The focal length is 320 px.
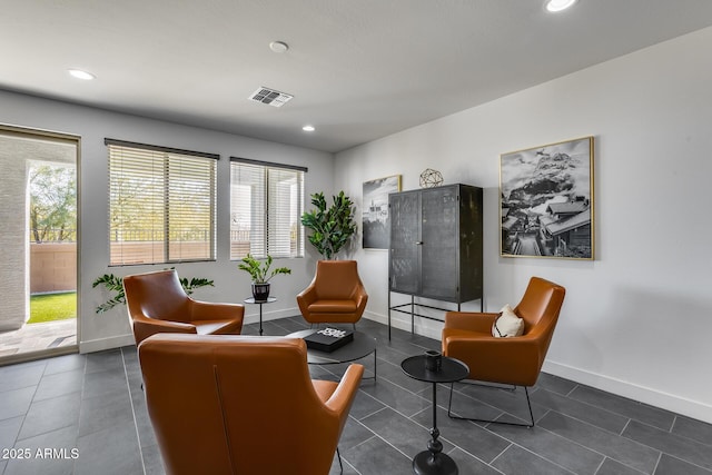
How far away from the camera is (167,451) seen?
1238 millimetres

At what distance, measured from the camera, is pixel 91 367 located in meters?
3.21

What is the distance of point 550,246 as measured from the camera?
305 cm

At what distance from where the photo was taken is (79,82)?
3.08 meters

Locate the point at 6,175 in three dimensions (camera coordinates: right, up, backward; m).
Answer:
(-3.91, 0.70, -3.60)

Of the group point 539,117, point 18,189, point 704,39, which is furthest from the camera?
point 18,189

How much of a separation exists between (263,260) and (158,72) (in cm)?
278

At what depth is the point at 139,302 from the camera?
2867 mm

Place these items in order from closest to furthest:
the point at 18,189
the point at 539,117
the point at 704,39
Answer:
1. the point at 704,39
2. the point at 539,117
3. the point at 18,189

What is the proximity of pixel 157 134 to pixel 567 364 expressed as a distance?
5251mm

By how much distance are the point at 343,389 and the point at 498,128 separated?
3.16 m

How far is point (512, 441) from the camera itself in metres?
2.04

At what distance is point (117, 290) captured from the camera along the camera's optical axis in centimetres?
379

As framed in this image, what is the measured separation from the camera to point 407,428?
219cm

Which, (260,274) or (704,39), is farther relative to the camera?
(260,274)

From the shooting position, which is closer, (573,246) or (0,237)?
(573,246)

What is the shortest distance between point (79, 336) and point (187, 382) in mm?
3583

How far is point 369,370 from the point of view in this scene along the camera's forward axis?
10.2ft

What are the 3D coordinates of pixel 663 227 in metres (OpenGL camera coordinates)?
(2.37, 0.08, -2.47)

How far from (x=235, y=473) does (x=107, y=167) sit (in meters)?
3.95

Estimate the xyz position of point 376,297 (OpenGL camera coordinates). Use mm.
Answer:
(314, -917, -4910)

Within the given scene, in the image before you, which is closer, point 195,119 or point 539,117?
point 539,117

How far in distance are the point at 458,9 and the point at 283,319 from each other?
437 centimetres
